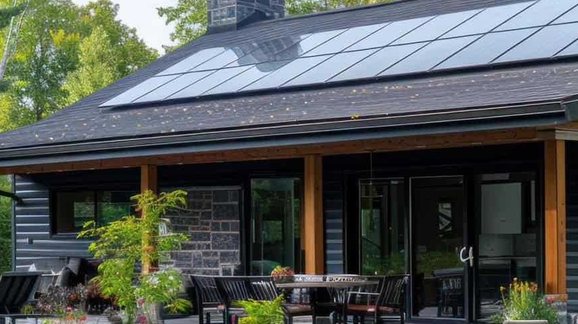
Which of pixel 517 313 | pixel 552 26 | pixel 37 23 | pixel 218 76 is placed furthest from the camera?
pixel 37 23

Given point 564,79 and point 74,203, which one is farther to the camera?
point 74,203

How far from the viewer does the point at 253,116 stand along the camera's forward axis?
13615 mm

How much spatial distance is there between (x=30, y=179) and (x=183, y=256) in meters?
3.54

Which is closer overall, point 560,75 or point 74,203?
point 560,75

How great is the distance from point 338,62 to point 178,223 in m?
3.11

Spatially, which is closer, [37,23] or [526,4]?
[526,4]

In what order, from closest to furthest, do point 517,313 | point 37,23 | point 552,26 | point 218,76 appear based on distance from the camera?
point 517,313, point 552,26, point 218,76, point 37,23

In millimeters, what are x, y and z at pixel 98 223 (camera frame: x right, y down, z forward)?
(-2759, 902, 17385)

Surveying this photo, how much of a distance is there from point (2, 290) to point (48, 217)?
5.69 meters

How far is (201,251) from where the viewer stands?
15.9 meters

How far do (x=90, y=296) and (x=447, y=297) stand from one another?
567cm

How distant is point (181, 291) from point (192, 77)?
451 centimetres

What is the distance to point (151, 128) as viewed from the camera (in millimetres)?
14509

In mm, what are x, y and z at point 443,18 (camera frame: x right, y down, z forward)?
(2215, -2072, 16662)

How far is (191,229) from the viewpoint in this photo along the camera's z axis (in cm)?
1598

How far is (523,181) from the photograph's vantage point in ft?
40.1

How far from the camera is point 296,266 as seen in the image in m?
14.7

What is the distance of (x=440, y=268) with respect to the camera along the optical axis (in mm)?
12862

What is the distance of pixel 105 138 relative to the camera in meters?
14.5

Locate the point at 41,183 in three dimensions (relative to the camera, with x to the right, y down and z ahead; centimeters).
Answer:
(-375, 34, 1828)

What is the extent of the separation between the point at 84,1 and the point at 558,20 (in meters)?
32.8

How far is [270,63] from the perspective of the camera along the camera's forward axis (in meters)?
17.3
